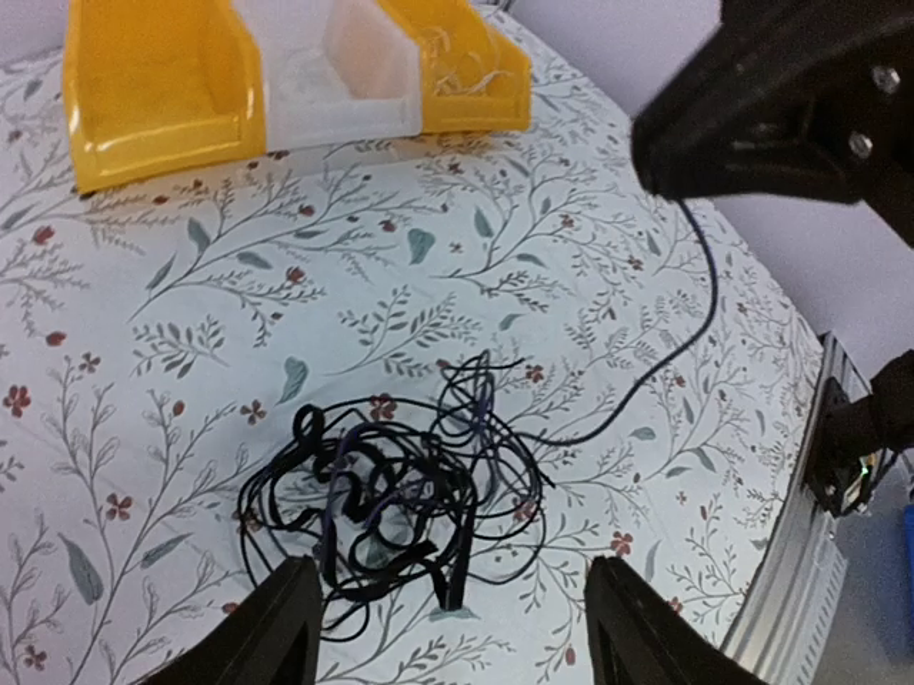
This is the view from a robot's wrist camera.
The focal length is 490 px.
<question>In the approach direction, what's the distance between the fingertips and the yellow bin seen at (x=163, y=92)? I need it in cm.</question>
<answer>28.7 centimetres.</answer>
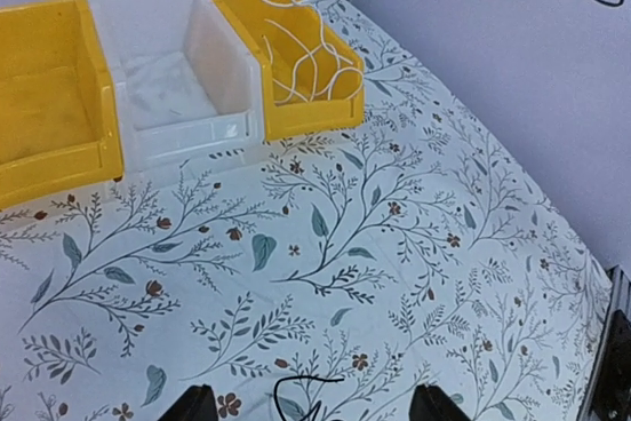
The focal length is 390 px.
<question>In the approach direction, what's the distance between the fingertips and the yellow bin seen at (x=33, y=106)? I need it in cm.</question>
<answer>22.7 centimetres.</answer>
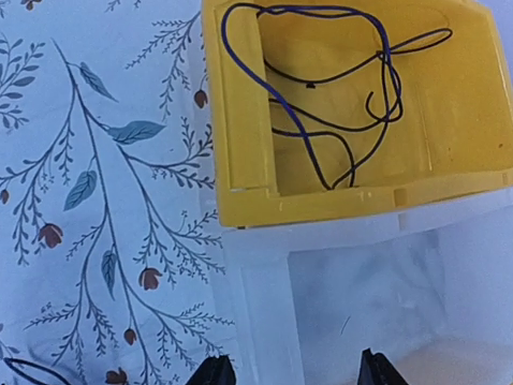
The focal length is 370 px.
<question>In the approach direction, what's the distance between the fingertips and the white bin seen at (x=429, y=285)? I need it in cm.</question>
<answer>12.9 centimetres.</answer>
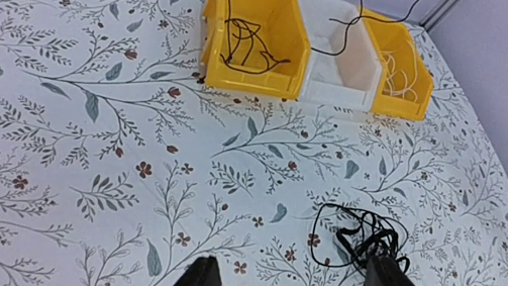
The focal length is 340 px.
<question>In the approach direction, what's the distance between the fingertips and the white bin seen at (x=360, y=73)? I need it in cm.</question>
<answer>41.1 centimetres.</answer>
